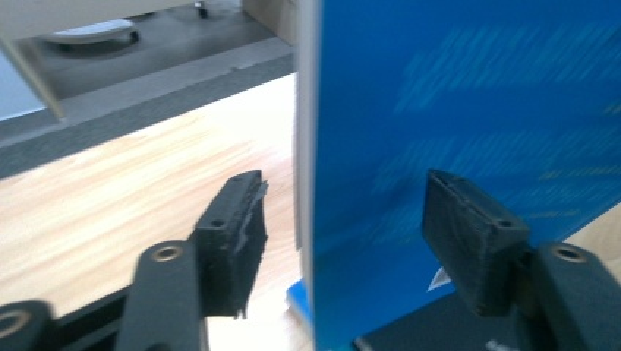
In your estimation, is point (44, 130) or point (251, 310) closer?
point (251, 310)

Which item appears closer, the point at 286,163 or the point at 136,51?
the point at 286,163

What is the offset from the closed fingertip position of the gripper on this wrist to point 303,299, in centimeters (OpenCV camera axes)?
(-1.5, 9.3, 14.0)

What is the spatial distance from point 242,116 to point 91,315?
1.332 ft

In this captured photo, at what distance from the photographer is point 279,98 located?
478 mm

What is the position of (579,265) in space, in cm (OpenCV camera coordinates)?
(5.1, 1.7, 5.9)

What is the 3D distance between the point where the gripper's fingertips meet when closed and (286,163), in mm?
285

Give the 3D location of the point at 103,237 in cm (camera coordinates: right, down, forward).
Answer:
(-20.7, 6.3, 31.6)

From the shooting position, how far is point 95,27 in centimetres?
152.7

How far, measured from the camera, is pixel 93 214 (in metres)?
0.333

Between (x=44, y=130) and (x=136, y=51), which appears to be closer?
(x=44, y=130)

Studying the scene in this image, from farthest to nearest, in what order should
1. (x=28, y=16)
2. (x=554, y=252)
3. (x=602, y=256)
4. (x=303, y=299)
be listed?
(x=28, y=16)
(x=602, y=256)
(x=303, y=299)
(x=554, y=252)

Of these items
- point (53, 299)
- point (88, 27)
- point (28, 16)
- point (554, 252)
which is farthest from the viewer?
point (88, 27)

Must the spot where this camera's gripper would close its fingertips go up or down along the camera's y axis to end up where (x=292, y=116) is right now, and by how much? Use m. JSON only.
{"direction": "up", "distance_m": 0.090}

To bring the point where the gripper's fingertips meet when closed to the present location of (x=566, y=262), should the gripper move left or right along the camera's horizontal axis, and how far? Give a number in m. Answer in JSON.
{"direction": "right", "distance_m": 0.038}

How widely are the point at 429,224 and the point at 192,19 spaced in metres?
2.106

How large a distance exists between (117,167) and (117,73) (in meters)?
1.371

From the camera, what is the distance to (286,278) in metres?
0.299

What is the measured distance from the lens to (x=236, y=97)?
18.69 inches

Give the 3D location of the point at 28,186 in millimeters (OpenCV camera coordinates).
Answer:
(-314, 13, 352)

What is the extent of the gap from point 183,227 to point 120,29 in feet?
5.511

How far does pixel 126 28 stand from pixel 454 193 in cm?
193.0

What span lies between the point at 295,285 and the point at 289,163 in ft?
0.569

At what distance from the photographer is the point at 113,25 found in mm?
1558

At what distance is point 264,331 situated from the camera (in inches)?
10.57

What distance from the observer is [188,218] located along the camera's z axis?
0.335m

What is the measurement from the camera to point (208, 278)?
0.070 m
